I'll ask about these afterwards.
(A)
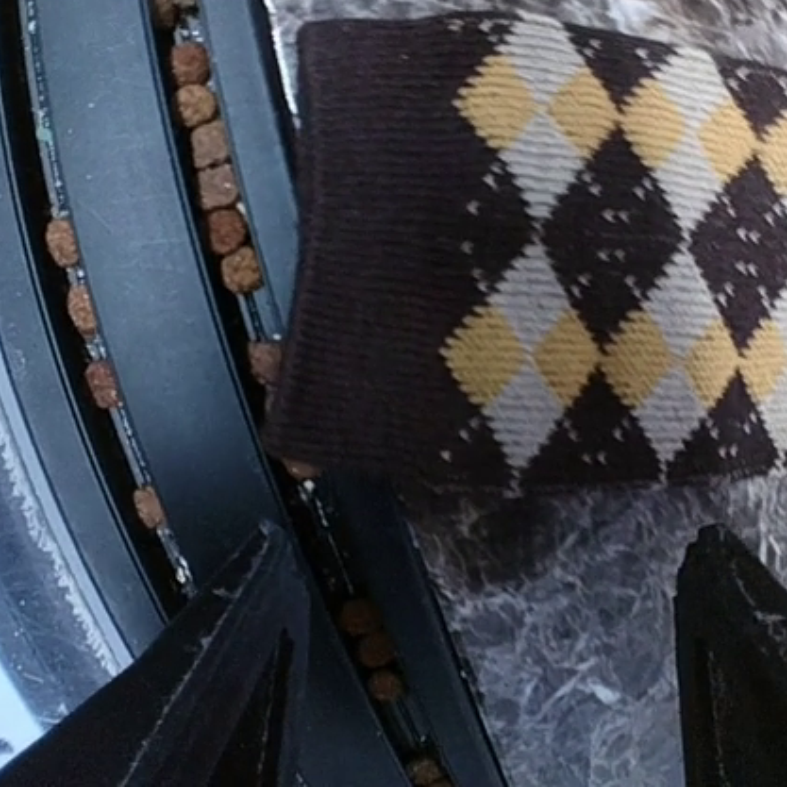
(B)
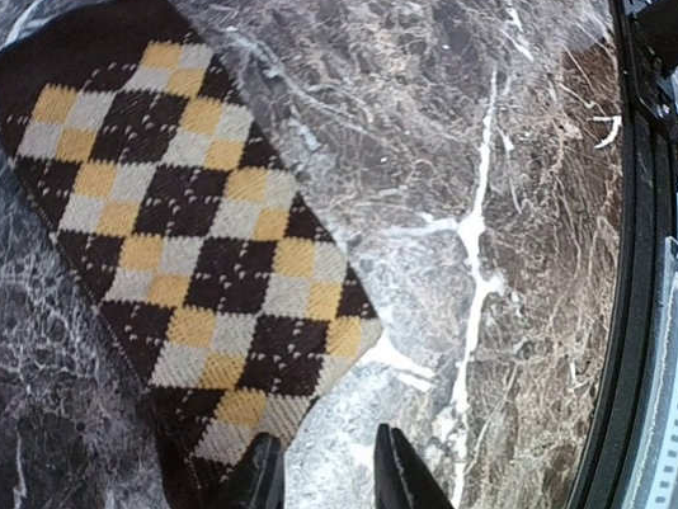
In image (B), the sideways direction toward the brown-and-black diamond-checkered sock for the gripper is left.
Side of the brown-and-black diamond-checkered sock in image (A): right.
